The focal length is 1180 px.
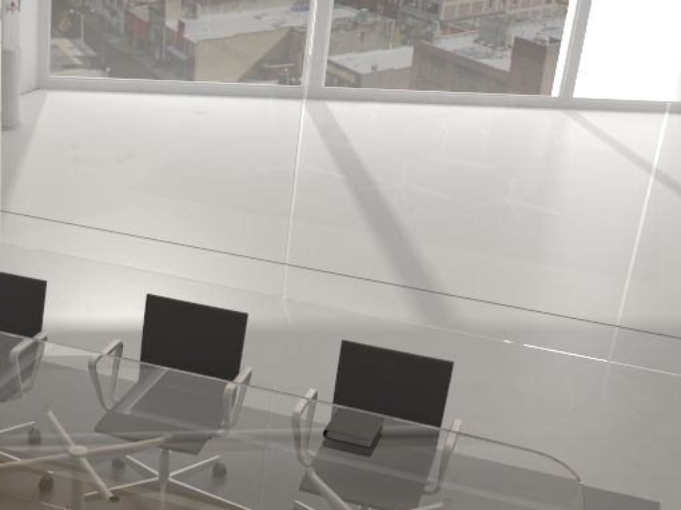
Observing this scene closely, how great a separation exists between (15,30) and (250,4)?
4.77ft

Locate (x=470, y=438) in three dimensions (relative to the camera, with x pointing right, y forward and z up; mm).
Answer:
(433, 3969, -612)

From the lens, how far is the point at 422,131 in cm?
653

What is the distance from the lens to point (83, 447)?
358 cm

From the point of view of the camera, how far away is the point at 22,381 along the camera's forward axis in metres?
3.96

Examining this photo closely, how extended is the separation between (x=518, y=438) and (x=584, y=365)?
1090 millimetres

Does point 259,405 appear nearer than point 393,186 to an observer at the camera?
Yes

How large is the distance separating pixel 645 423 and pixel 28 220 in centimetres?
382

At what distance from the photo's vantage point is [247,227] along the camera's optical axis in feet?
22.7

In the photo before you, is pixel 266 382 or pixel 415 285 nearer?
pixel 266 382

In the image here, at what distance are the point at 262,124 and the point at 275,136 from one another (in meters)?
0.10

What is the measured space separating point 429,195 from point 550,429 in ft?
5.04

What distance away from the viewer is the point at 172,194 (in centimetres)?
698

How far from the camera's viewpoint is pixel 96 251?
284 inches

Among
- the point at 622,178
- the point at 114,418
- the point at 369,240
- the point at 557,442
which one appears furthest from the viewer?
the point at 369,240

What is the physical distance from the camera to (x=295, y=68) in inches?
260

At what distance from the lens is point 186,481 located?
3468mm

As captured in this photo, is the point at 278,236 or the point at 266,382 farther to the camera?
the point at 278,236

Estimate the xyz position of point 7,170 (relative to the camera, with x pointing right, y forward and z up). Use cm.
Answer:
(-205, 719, 53)

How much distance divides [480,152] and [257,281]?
4.94 feet

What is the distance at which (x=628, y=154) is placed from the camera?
6.32m

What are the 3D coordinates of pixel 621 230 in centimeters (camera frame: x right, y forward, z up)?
(147, 644, 12)

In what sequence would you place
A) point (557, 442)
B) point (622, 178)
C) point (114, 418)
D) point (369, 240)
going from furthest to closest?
point (369, 240), point (622, 178), point (557, 442), point (114, 418)
